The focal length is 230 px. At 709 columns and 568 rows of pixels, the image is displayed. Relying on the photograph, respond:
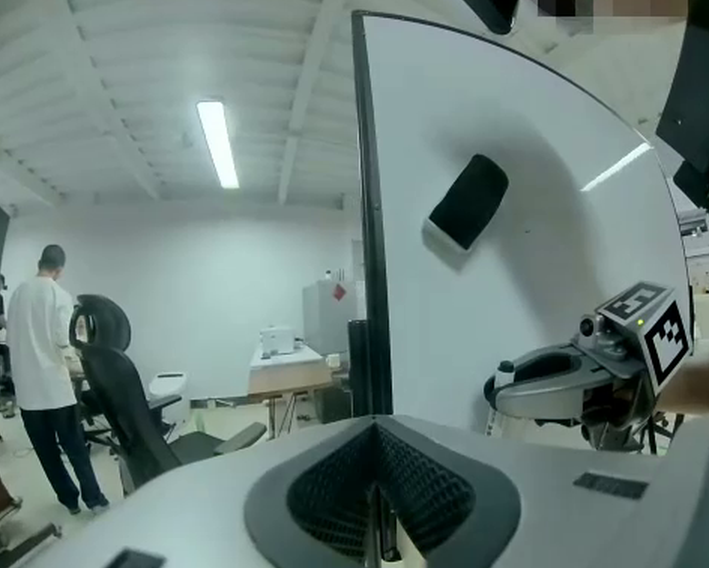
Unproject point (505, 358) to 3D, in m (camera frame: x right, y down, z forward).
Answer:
(0.177, 0.086, 0.224)

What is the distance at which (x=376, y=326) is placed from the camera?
21.5 centimetres

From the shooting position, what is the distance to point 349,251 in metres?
3.57

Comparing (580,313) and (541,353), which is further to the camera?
(580,313)

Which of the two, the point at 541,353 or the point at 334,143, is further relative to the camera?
the point at 334,143

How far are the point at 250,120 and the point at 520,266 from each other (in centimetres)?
257.1

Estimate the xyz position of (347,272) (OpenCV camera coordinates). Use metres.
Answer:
(-0.103, -0.171, 3.402)

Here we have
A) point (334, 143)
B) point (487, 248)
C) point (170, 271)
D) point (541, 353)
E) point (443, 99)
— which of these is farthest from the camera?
point (170, 271)

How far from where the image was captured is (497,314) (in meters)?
0.23

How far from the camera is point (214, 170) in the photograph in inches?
99.78

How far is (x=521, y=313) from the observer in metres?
0.23

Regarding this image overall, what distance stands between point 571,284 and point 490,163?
0.698 feet

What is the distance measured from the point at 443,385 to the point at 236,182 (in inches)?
105.59

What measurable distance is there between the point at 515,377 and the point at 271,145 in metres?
2.84

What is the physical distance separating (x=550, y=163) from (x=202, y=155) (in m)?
3.14

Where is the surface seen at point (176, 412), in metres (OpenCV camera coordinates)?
(-1.846, 1.263, 1.807)

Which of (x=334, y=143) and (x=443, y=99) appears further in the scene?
(x=334, y=143)

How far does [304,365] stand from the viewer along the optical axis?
5.970ft

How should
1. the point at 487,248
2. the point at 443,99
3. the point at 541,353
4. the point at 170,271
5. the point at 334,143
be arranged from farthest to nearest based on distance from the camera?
the point at 170,271, the point at 334,143, the point at 443,99, the point at 487,248, the point at 541,353

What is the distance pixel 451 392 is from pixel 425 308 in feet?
0.32

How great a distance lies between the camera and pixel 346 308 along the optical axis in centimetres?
284.5

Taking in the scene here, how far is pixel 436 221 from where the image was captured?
0.21 meters

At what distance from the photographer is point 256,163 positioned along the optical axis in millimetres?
2523
